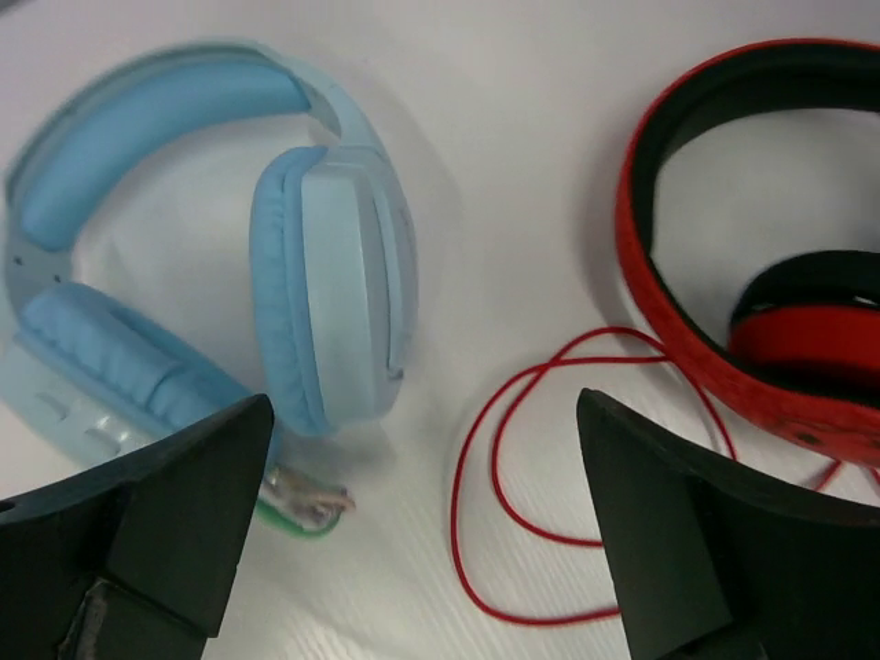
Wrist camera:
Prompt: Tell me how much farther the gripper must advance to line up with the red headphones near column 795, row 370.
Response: About 1.3 inches

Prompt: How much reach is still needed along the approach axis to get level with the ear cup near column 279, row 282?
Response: About 2.1 inches

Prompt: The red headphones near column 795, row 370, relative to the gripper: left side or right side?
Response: Right

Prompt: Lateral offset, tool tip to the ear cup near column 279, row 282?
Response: Left 2.0 inches

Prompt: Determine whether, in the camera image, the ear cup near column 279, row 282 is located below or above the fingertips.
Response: Above

